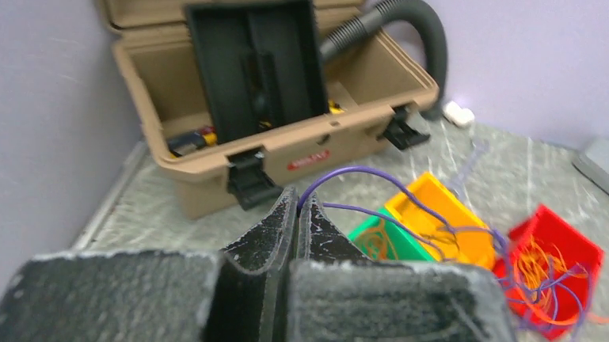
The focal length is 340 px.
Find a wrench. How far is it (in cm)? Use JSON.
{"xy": [469, 163], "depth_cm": 72.7}
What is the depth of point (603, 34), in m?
0.64
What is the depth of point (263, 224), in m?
0.10
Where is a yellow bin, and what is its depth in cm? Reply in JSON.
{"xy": [471, 248], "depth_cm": 56.5}
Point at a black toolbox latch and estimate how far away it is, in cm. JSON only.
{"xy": [253, 187], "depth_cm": 42.0}
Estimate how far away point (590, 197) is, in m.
0.75
